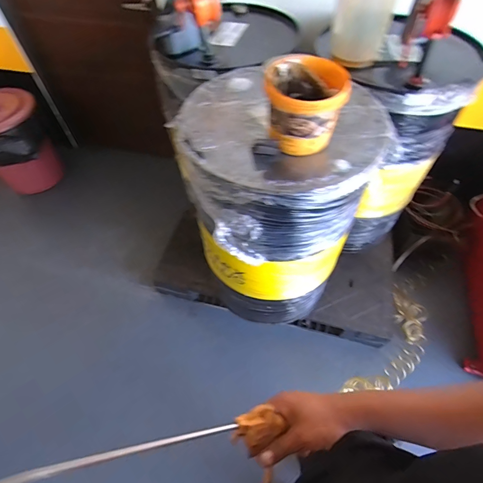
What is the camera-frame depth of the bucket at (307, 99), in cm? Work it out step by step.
Edge pixels: (306, 54), (306, 156)
Physical size across the view ≈ 24.8 cm
Size in pixels = 156 - 54 = 102 px
Focal length ≈ 300 px
Distance = focal length × physical size / size in pixels = 300 × 24.8 / 102 = 72.9 cm
